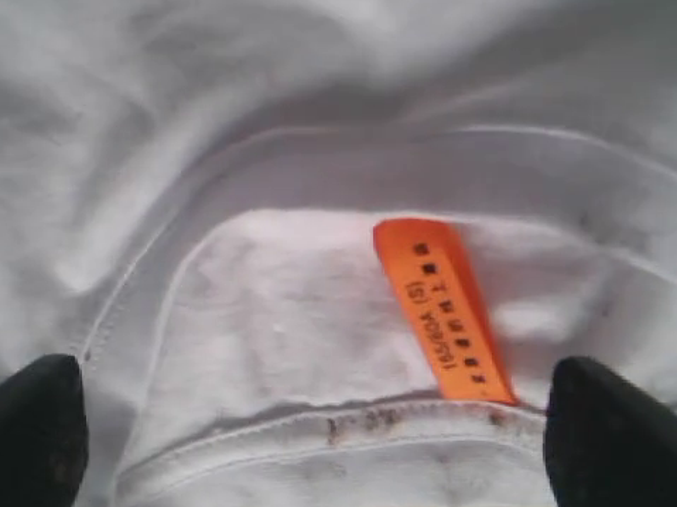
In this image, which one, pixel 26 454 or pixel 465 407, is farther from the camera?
pixel 465 407

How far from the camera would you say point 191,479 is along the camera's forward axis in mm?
173

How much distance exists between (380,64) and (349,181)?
0.025m

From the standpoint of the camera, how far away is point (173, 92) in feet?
0.470

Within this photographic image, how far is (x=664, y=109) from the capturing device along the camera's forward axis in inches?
5.17

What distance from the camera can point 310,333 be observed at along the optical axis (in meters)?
0.160

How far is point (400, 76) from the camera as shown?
140mm

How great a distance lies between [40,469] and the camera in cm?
10.2

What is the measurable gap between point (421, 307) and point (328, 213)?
0.029m

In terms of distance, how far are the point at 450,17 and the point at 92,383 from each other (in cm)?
11.1

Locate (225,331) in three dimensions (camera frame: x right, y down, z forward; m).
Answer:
(-0.026, 0.018, 0.161)

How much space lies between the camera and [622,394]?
0.104 m

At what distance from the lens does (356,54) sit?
0.140m

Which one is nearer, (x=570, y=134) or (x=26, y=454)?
(x=26, y=454)

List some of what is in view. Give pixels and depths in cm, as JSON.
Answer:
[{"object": "orange neck tag", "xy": [441, 307], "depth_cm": 14.9}, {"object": "collar", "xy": [289, 141], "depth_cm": 14.3}]

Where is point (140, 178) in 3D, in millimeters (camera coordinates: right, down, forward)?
(-43, -16, 148)
